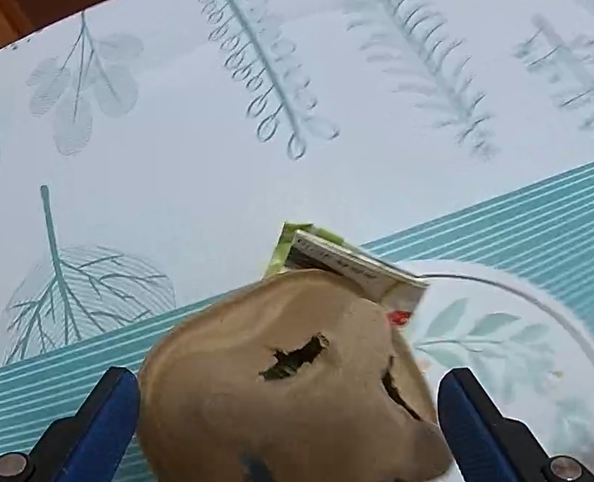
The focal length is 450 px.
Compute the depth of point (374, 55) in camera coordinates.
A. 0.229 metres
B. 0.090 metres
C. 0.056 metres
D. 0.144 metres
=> A. 0.229 metres
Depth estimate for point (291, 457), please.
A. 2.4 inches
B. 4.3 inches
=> B. 4.3 inches
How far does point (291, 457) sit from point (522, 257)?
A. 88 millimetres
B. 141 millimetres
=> B. 141 millimetres
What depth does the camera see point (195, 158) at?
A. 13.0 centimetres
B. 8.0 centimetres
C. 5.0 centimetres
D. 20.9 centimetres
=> D. 20.9 centimetres
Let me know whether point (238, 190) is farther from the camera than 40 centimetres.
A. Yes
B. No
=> B. No
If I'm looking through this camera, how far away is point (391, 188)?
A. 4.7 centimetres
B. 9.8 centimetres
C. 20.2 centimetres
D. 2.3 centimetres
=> C. 20.2 centimetres
